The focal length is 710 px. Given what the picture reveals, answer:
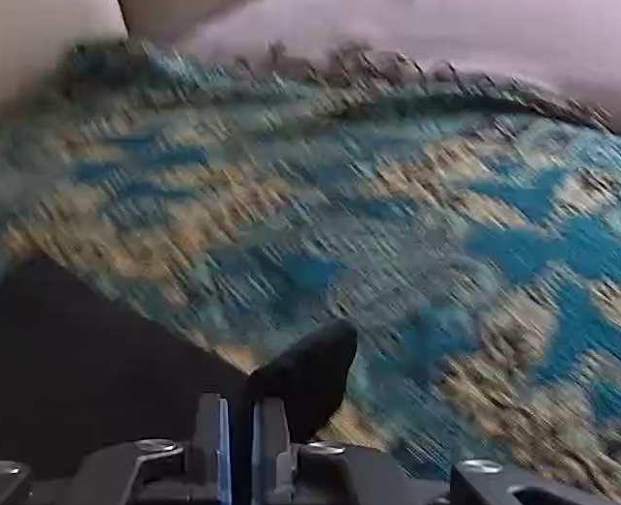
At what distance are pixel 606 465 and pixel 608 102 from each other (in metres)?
0.29

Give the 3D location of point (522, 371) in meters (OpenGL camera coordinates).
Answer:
(0.074, -0.042, -0.244)

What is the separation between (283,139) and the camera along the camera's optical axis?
40.1cm

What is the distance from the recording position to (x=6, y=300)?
0.29 metres

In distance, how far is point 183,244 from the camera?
0.32 meters

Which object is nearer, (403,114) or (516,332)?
(516,332)

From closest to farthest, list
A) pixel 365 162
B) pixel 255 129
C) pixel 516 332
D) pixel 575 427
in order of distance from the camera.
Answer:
pixel 575 427
pixel 516 332
pixel 365 162
pixel 255 129

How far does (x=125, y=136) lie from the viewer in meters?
0.43

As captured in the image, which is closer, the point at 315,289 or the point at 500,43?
the point at 315,289

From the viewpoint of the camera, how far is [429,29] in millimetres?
558

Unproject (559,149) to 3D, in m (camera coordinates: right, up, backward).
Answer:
(0.138, 0.056, -0.381)

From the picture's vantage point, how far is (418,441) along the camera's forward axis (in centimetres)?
22.3

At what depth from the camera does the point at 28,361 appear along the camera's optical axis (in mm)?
258

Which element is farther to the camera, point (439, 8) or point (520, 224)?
point (439, 8)

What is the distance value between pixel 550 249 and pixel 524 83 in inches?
8.04

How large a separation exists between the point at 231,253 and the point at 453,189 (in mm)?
114

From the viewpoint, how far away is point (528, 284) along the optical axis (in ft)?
0.92

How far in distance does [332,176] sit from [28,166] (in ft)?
0.63

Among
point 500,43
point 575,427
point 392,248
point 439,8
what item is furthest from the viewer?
point 439,8

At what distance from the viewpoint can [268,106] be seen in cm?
45.1

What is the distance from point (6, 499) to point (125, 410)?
0.16m

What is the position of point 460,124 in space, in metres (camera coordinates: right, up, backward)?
(0.089, 0.075, -0.416)

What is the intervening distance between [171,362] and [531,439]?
128mm
